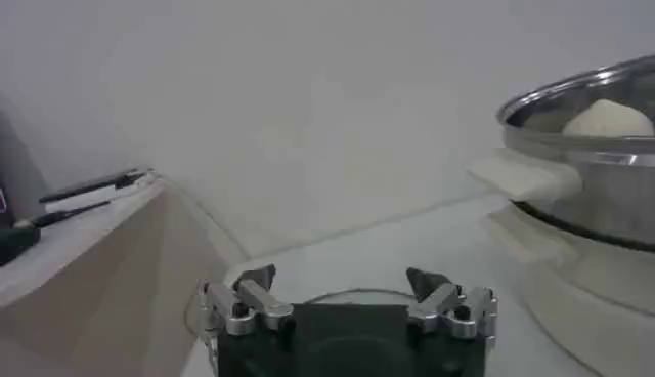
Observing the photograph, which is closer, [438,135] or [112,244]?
[438,135]

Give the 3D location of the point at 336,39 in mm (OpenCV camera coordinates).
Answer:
(18, -247, 556)

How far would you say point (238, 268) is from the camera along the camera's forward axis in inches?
27.06

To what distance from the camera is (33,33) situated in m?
0.563

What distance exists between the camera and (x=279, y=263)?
0.643m

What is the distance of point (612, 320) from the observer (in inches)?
9.87

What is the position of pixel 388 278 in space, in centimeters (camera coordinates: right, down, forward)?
(9.4, 13.3, 50.4)

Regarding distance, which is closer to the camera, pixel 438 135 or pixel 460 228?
pixel 460 228

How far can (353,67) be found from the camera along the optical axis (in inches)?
22.47

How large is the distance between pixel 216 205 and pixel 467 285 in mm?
466

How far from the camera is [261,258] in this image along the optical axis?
68.5cm

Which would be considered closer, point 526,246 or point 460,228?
point 526,246

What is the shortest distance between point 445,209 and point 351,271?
0.751 feet

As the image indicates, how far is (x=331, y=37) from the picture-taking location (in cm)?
55.5

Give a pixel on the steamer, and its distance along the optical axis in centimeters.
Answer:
[593,164], 21.7 centimeters

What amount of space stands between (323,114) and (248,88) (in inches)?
5.46

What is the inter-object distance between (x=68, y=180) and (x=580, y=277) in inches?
31.74

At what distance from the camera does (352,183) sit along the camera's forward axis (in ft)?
2.109
